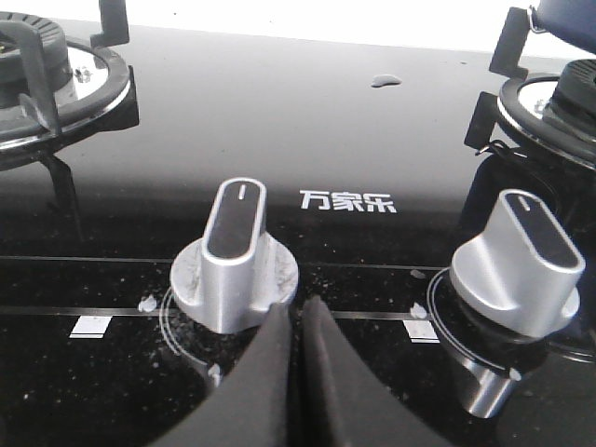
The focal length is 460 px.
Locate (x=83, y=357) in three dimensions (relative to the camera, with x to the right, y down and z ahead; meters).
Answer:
(-0.068, 0.048, 0.146)

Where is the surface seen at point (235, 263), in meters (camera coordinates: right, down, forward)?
(-0.018, 0.016, 0.129)

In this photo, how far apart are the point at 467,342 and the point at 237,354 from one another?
0.081 metres

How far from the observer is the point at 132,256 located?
18.6 centimetres

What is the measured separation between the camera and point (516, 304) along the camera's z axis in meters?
0.152

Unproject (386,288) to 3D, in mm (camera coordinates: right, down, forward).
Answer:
(35, 33, 183)

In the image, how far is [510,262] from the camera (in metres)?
0.154

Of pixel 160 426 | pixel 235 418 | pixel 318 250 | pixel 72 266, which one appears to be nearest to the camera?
pixel 235 418

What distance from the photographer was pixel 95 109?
0.276m

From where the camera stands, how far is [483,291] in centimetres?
15.8

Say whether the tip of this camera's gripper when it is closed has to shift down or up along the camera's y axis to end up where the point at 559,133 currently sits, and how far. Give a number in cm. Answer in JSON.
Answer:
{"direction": "up", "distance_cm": 7.9}

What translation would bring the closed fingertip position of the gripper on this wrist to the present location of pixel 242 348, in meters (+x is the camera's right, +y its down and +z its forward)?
(-0.018, 0.015, 0.037)

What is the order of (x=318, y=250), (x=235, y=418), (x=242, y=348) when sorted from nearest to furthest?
(x=235, y=418) → (x=242, y=348) → (x=318, y=250)

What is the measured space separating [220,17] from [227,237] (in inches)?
17.78

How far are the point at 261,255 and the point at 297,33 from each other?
1.464 feet

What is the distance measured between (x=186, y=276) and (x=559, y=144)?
0.254m

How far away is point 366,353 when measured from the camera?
0.156 meters

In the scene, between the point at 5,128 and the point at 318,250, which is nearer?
the point at 318,250

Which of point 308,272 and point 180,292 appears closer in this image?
point 180,292

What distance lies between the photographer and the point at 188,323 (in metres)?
0.159

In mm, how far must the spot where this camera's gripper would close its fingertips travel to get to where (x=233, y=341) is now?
46

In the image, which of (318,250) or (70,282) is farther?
(318,250)

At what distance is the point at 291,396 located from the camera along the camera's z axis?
0.303 ft

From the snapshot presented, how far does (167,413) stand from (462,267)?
109 mm

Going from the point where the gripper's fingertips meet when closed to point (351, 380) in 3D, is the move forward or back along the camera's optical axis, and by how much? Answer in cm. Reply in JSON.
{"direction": "back", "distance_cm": 3.8}

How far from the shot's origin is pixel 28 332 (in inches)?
5.98
